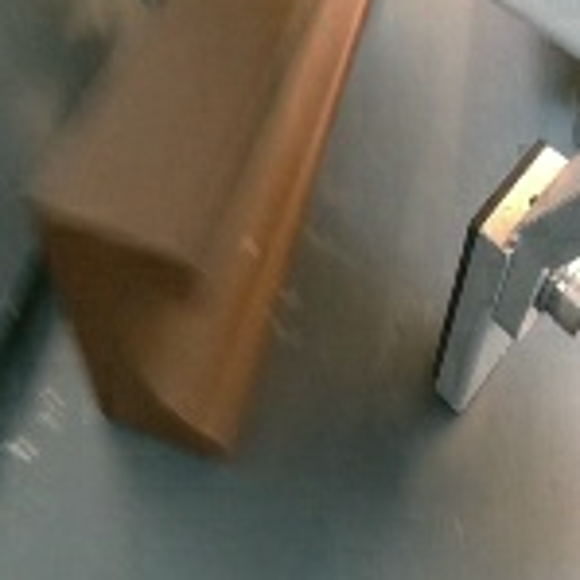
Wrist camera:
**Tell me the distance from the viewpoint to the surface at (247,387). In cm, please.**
about 13.1 centimetres

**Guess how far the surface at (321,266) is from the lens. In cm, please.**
about 14.9 centimetres

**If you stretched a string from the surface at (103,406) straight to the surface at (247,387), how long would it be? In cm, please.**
about 3.0 centimetres

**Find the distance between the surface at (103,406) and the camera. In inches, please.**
about 5.0 inches

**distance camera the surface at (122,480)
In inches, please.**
about 4.8 inches

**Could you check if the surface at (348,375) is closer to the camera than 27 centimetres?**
yes

